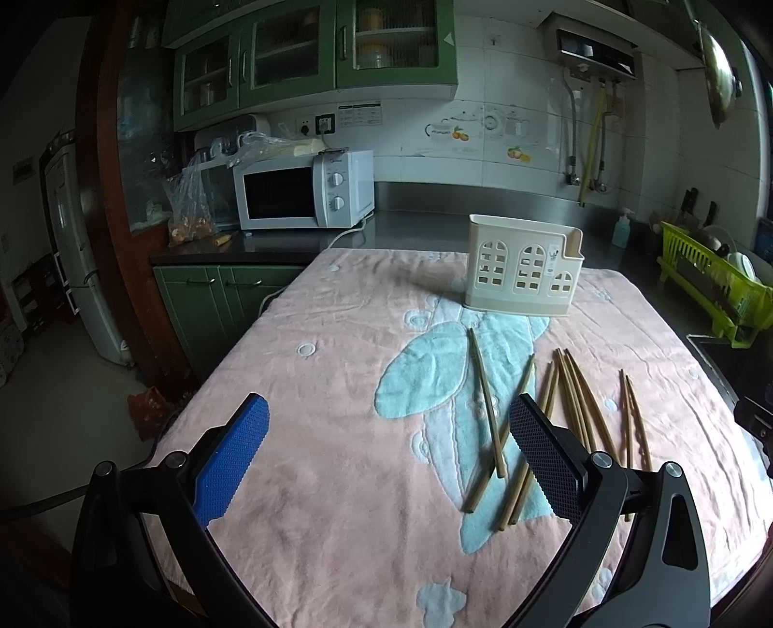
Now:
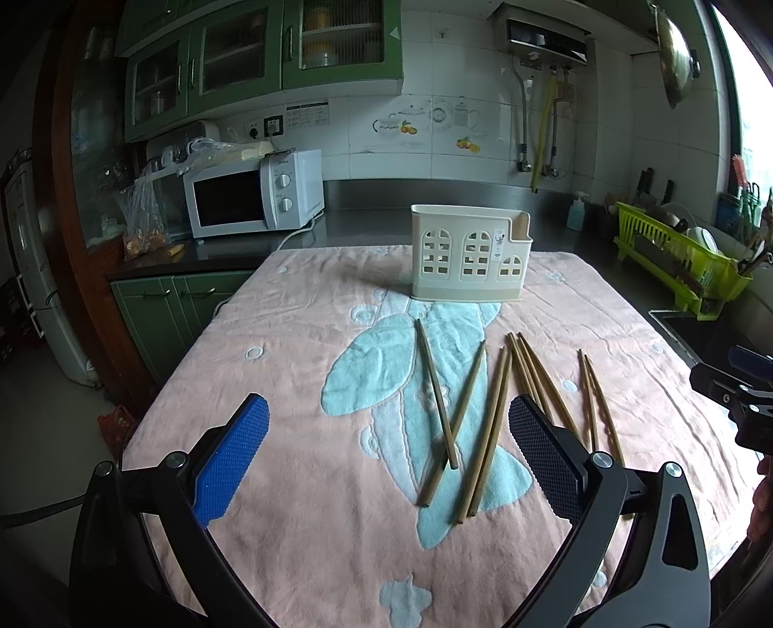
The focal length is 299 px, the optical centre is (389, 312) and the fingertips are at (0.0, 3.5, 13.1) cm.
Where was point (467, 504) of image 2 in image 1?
[509, 512]
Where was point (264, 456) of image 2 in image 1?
[314, 454]
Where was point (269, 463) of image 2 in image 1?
[319, 461]
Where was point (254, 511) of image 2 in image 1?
[300, 508]
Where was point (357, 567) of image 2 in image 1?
[399, 569]
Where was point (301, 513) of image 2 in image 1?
[349, 513]
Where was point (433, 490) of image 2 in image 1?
[478, 497]
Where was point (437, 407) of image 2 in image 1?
[487, 417]
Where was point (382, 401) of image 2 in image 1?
[434, 407]
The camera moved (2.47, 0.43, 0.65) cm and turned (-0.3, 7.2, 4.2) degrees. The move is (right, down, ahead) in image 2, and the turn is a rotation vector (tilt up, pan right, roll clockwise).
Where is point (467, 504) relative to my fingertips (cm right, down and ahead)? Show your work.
Same point in image 1: (509, 512)
Lens distortion: too large to triangulate
Depth by eye ~ 20.0 cm
Right of the camera ~ 6.3 cm
Down from the camera ~ 15.6 cm
From the fingertips = (right, down, depth) - fingertips = (6.3, 15.6, 20.0) - (0.0, 3.5, 13.1) = (6.3, 12.1, 6.9) cm
Between the fingers? no
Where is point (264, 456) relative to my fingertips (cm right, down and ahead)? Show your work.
Same point in image 1: (314, 454)
Lens distortion: too large to triangulate
Depth by eye ~ 23.9 cm
Right of the camera ~ -11.8 cm
Down from the camera ~ 13.5 cm
From the fingertips = (right, down, depth) - fingertips = (-11.8, 13.5, 23.9) - (0.0, 3.5, 13.1) = (-11.8, 10.0, 10.8) cm
Between the fingers? no
